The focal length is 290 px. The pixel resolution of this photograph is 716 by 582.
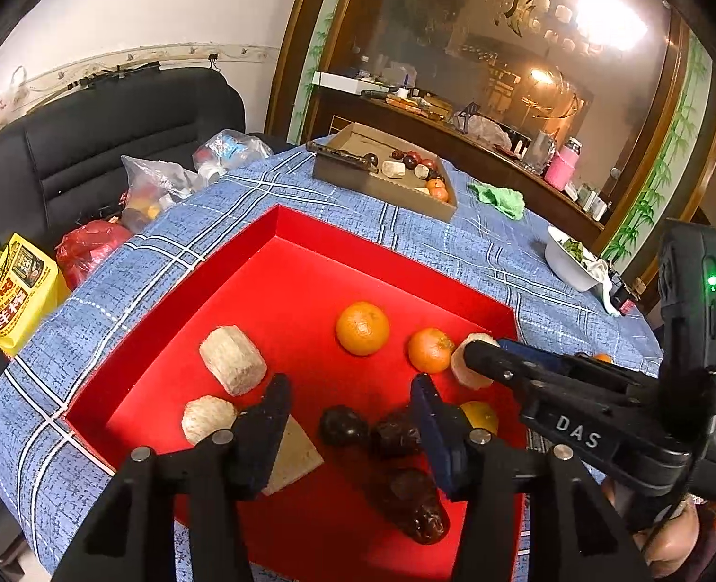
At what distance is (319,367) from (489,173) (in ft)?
2.881

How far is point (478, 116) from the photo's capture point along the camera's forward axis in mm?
897

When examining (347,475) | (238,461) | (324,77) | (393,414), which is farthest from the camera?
(324,77)

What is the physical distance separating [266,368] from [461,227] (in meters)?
0.359

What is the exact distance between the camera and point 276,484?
98 millimetres

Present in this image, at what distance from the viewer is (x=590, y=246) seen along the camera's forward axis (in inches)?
29.39

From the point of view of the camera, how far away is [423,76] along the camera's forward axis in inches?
36.35

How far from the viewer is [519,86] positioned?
0.744 meters

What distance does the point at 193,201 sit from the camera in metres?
0.263

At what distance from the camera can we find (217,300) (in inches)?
7.48

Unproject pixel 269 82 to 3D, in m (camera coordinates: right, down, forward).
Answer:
(-0.468, -1.143, 1.232)

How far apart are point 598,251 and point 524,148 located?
475 mm

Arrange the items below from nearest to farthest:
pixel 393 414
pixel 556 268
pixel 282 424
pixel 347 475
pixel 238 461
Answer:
pixel 238 461
pixel 282 424
pixel 347 475
pixel 393 414
pixel 556 268

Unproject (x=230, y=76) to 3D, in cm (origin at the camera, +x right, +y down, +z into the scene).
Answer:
(-59.9, -103.7, 101.7)

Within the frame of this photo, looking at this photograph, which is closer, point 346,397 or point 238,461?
point 238,461

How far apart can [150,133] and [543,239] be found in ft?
3.885

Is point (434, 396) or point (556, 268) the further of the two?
point (556, 268)

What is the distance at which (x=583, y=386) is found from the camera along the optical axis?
0.096 meters

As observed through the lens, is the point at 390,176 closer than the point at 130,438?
No

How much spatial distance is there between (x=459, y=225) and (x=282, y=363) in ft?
1.140

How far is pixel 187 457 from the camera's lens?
0.202 feet

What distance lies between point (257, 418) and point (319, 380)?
0.090 metres

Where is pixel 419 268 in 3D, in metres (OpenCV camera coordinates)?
(0.052, -0.019, 0.242)
